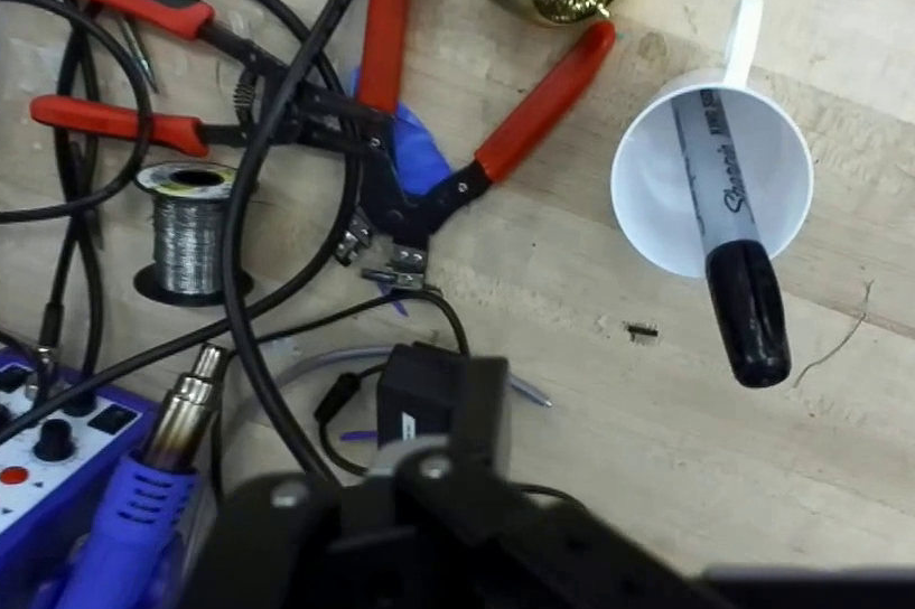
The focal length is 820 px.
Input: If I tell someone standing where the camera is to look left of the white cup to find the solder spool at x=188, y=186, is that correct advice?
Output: yes
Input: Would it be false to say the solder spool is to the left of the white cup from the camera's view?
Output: no
